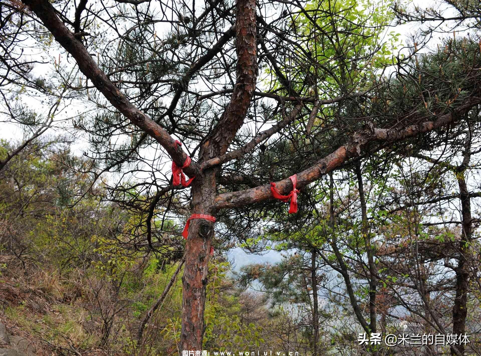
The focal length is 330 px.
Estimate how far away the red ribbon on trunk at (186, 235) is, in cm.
243.4
